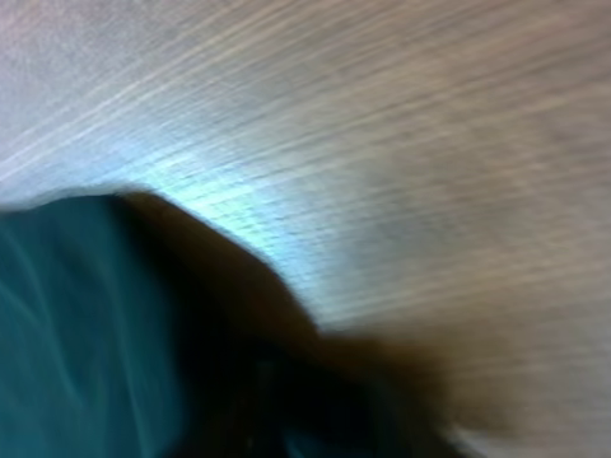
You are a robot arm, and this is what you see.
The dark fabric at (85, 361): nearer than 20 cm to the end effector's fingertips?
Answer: yes
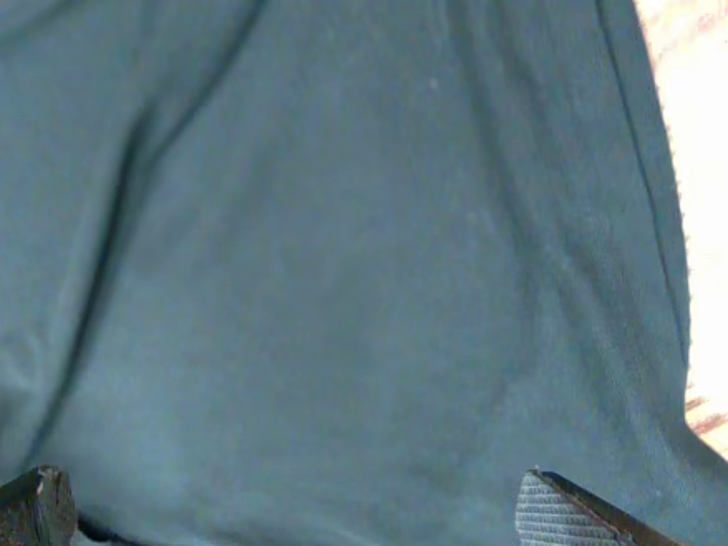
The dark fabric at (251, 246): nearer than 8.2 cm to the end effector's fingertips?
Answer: no
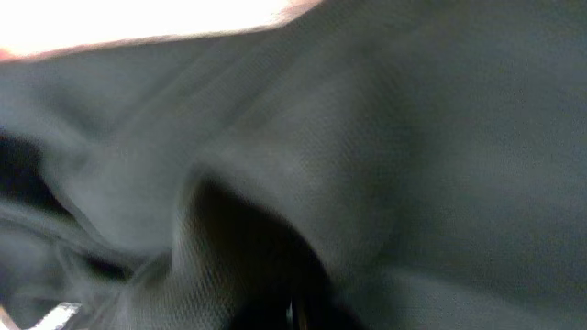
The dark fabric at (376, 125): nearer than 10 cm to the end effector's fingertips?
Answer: yes
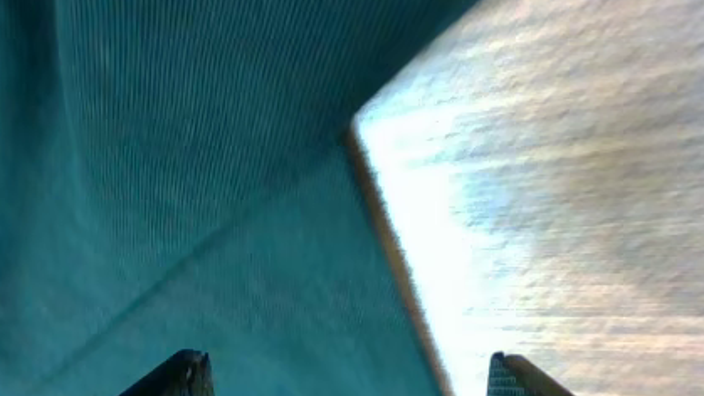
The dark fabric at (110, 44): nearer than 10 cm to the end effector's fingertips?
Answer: yes
